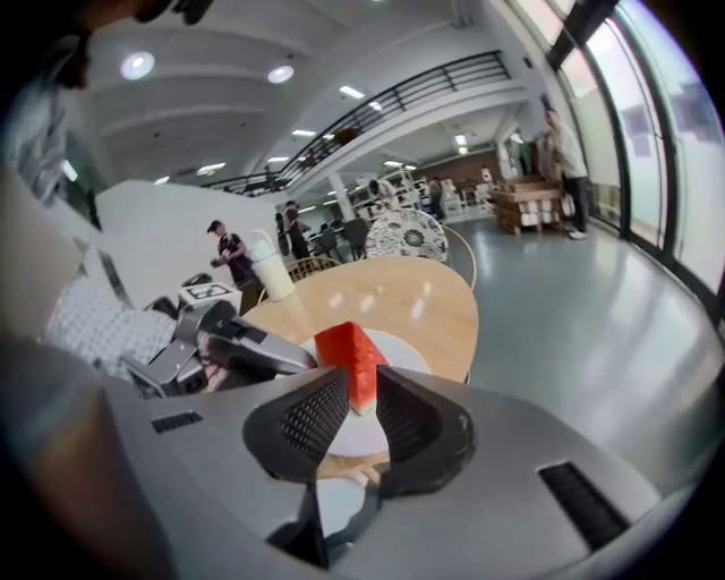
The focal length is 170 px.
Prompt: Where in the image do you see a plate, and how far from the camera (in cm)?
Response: (404, 351), 18 centimetres

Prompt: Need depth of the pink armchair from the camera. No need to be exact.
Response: not in the image

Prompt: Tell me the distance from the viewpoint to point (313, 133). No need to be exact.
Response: approximately 414 centimetres

